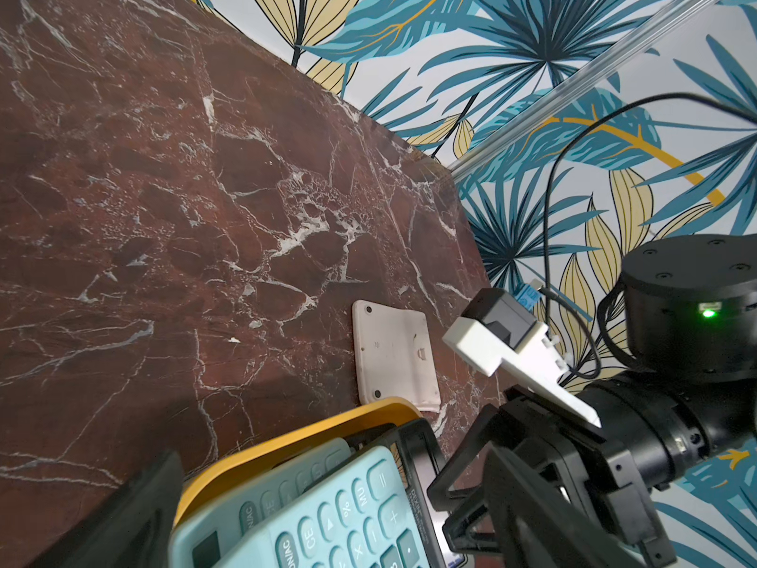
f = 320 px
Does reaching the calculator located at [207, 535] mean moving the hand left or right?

left

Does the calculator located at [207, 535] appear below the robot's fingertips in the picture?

yes

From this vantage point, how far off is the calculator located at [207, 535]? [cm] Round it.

roughly 16cm

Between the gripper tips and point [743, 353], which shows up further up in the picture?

point [743, 353]

